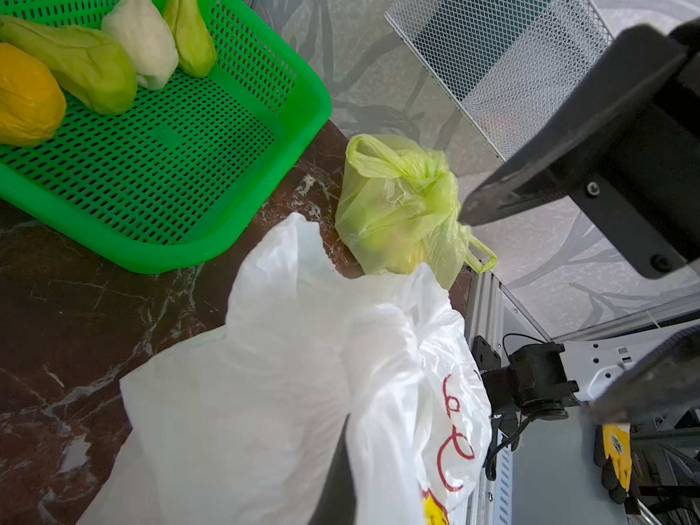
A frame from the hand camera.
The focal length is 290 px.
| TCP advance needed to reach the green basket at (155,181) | 258 mm |
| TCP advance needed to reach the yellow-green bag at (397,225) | 332 mm |
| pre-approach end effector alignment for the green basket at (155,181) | Left by 229 mm / up by 17 mm |
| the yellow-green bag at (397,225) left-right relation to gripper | Right |
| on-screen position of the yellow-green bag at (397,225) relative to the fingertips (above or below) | Above |
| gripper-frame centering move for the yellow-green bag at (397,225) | Right by 42 mm / down by 58 mm |
